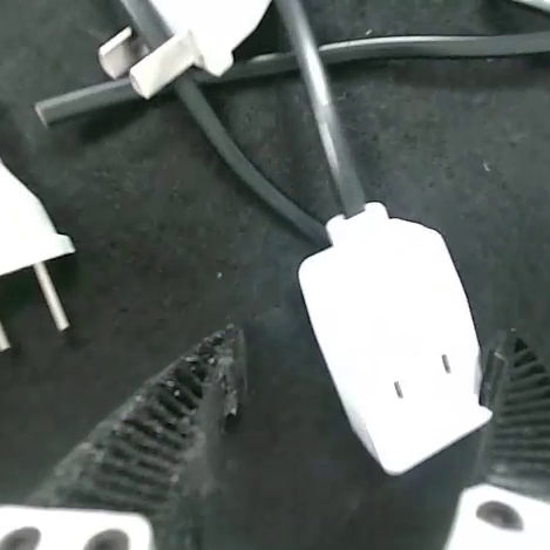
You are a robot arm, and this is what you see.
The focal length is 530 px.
Input: Does the white plug at <387, 305> stretch wider than 0.53 inches? (yes/no)
Output: yes
Input: Please tell me how long the white plug at <387, 305> is. Answer in a sentence.
Output: The overall length of the white plug at <387, 305> works out to 2.1 inches.
Input: distance from the white connector at <208, 28> to the white plug at <387, 305>? Answer in a sentence.
Output: The segment joining the white connector at <208, 28> and the white plug at <387, 305> has a length of 2.5 inches.
